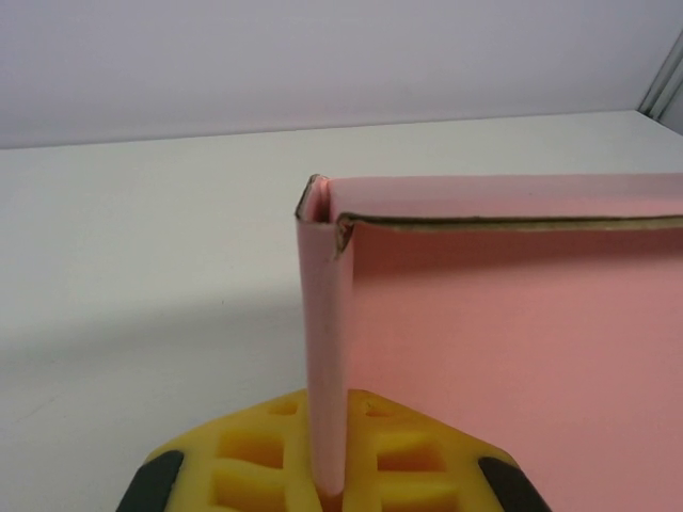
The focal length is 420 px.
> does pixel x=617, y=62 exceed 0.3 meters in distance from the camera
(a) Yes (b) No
a
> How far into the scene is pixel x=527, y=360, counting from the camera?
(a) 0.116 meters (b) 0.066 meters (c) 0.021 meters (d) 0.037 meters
a
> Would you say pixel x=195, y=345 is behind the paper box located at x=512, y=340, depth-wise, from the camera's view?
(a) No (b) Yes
b
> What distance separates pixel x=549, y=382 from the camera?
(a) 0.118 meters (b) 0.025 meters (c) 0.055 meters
a
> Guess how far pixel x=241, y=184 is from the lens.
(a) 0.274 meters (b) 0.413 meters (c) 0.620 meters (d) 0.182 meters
b
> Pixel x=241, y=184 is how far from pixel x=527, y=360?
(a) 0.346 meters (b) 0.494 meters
a
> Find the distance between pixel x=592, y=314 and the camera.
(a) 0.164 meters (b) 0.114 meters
b
